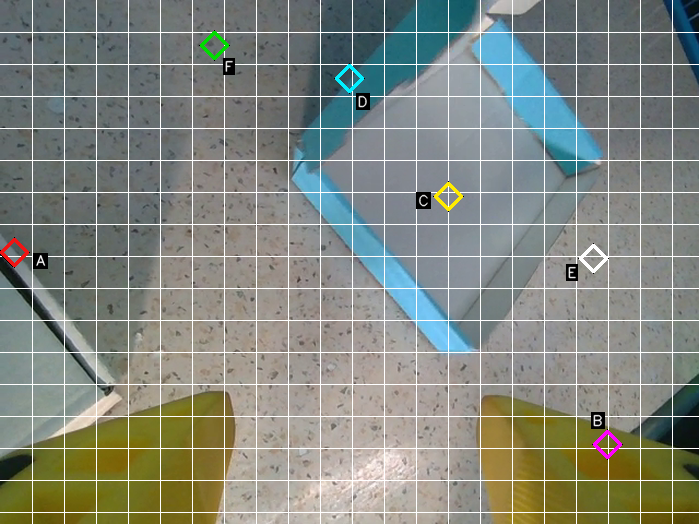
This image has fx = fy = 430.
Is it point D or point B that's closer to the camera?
point B
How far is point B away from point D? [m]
0.246
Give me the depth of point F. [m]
0.228
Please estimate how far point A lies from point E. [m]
0.360
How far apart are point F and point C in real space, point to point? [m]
0.164
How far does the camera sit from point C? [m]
0.278
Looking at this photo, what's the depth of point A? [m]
0.144
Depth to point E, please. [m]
0.332
